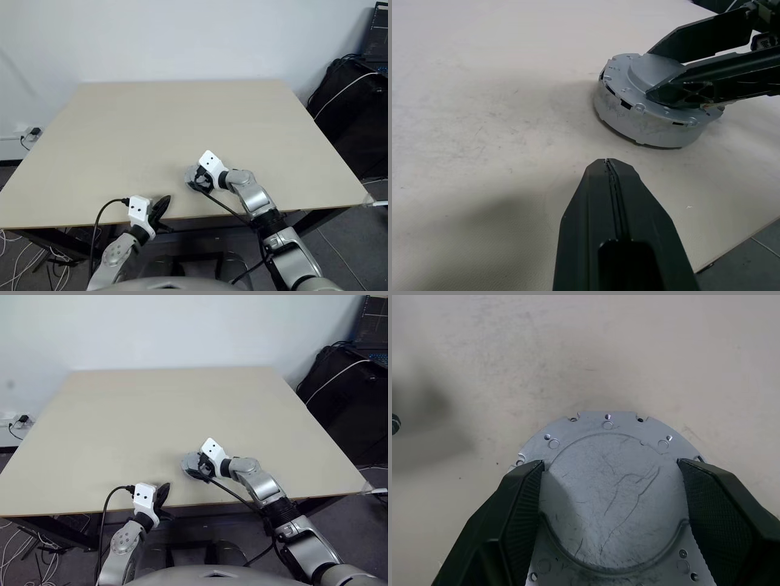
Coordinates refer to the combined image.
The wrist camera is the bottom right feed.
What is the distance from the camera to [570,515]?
0.09m

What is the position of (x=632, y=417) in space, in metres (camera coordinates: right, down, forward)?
(0.023, -0.011, 0.111)

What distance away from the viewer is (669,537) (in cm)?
8.4

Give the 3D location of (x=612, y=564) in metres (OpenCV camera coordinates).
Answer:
(0.010, 0.042, 0.080)

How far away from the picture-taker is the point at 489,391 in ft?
0.56

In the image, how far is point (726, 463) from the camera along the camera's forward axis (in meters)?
0.14

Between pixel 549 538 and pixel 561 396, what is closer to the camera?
pixel 549 538

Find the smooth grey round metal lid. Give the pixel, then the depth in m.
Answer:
(607, 496), 0.090 m

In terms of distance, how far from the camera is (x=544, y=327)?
197 millimetres

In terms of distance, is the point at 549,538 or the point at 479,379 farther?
the point at 479,379

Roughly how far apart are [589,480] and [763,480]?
10.4cm

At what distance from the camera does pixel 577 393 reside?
0.17 m

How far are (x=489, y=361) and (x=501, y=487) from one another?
13.9cm

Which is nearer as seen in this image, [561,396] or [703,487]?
[703,487]

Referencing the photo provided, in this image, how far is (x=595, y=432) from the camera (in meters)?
0.10

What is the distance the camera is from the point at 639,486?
0.302 ft

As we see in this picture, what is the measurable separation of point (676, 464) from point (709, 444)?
0.06 meters
